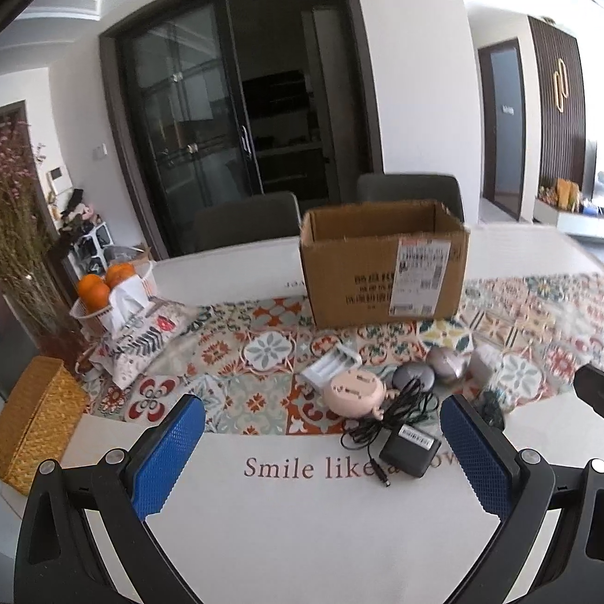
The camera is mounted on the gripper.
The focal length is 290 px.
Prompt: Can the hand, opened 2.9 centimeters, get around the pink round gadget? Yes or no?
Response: no

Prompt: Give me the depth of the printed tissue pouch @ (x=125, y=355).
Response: 40.0 centimeters

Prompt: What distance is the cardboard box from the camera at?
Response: 39.6 centimeters

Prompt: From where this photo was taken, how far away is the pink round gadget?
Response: 31.5 centimeters

